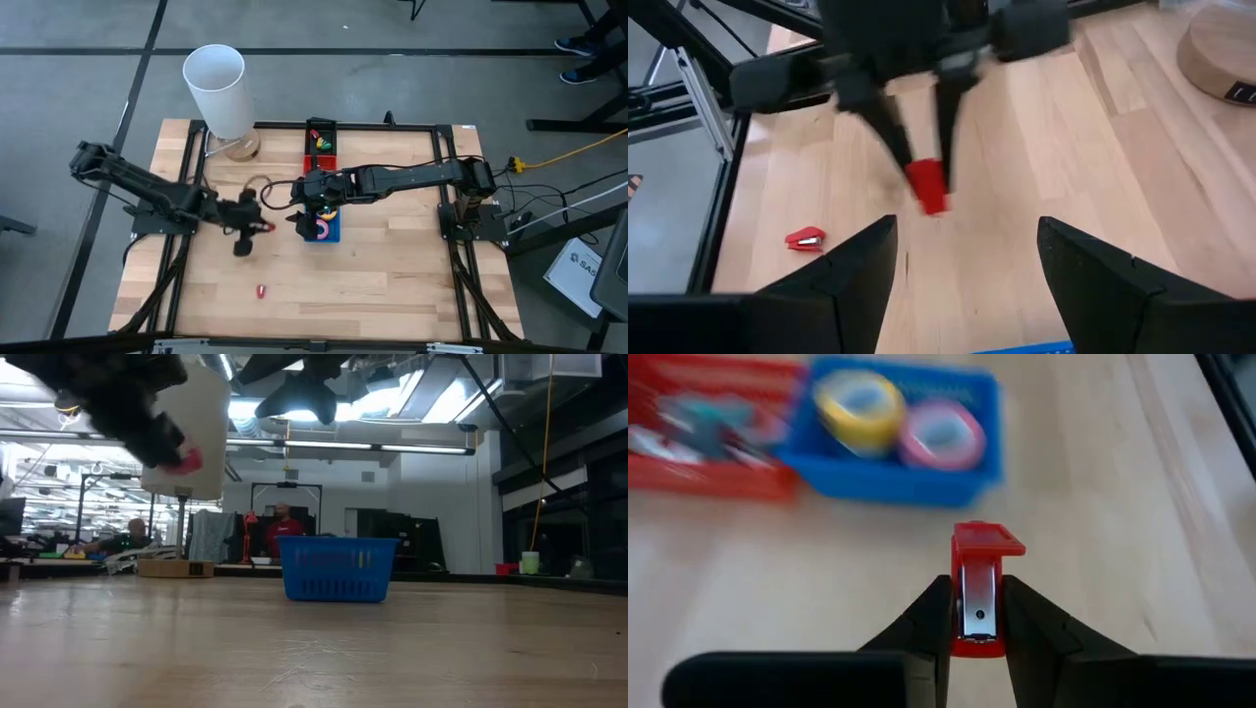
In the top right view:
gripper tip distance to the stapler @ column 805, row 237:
11.2 in
